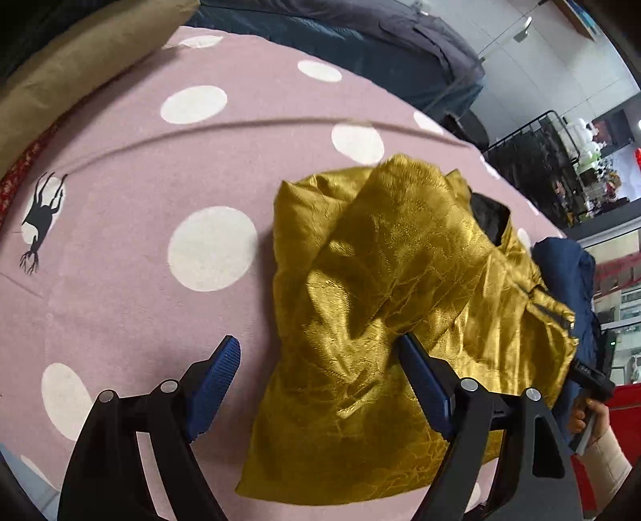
Q: Estimate depth: the point at (x=159, y=161). Reply in plain English.
A: As far as I can tell, the point at (x=159, y=161) is 17.3 cm from the camera.
Q: If you measured straight from the point at (x=127, y=223) to the point at (x=173, y=225) with a ruler, what would you get? Reply in plain English.
A: Taking depth into account, the point at (x=127, y=223) and the point at (x=173, y=225) are 4.4 cm apart.
Q: For this photo, is the point at (x=138, y=174) or the point at (x=206, y=76) closer to the camera? Reply in plain English.
A: Of the point at (x=206, y=76) and the point at (x=138, y=174), the one nearer the lens is the point at (x=138, y=174).
Q: The point at (x=173, y=225) is how far from the camera? Reply in plain English.
A: From the viewpoint of this photo, the point at (x=173, y=225) is 17.0 cm away.
Q: If you stretched a string from the point at (x=138, y=174) straight to the point at (x=159, y=161), how long would it be? Reply in plain English.
A: The point at (x=138, y=174) and the point at (x=159, y=161) sit about 2.3 cm from each other.
Q: Between the point at (x=208, y=237) and the point at (x=206, y=76), how far is it? Reply in plain English.
A: Going straight from the point at (x=206, y=76) to the point at (x=208, y=237) covers 22.0 cm.
Q: Is the point at (x=127, y=223) more distant from the camera than 10 cm?
A: Yes.
